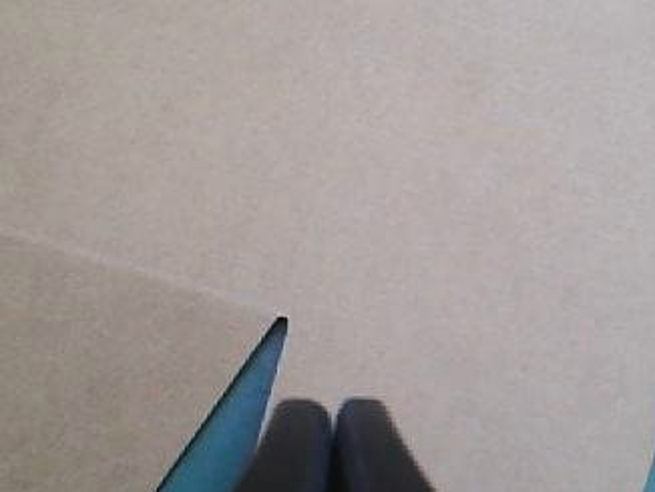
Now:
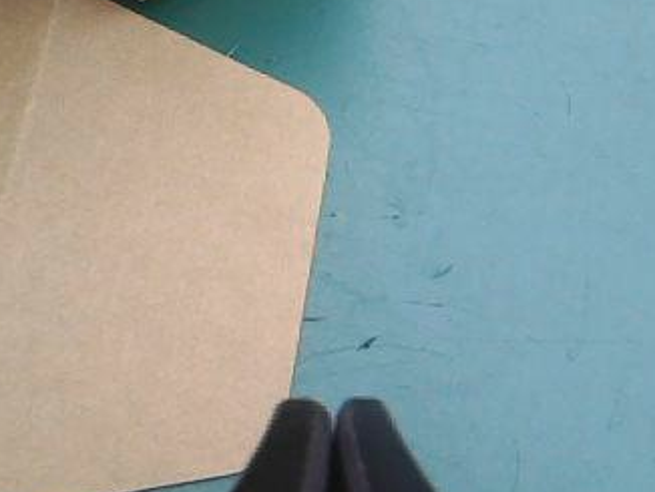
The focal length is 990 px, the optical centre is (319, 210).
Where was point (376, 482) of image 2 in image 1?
on the gripper
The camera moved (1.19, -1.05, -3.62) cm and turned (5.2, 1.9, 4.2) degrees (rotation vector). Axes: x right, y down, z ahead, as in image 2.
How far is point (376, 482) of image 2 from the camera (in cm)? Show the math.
Match in image 1: it moves with the camera, so can't triangulate
Depth ≈ 9.6 cm
